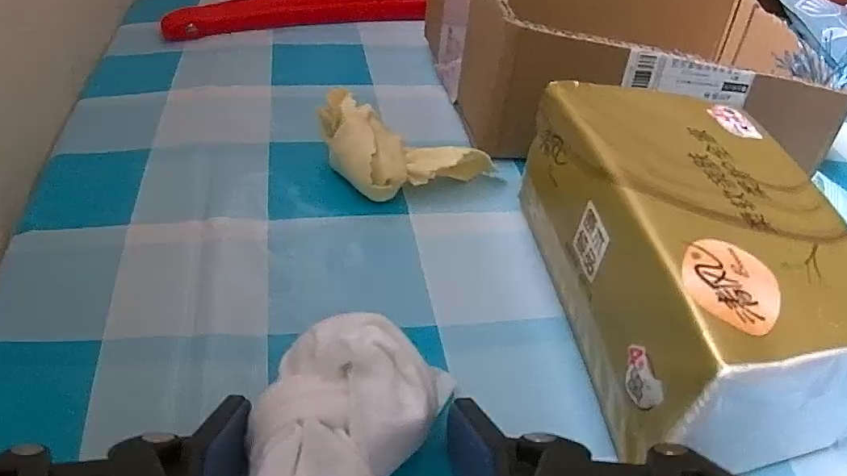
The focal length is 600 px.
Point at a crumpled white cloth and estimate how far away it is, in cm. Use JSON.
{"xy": [341, 419], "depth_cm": 13.1}
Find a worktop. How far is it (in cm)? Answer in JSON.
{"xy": [166, 210], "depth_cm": 23.6}
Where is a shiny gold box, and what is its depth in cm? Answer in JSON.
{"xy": [692, 249], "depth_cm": 13.7}
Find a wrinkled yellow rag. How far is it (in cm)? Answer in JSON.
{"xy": [389, 149], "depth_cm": 23.3}
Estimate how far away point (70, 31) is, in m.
0.290
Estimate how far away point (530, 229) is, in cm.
23.0
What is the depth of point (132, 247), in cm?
22.0
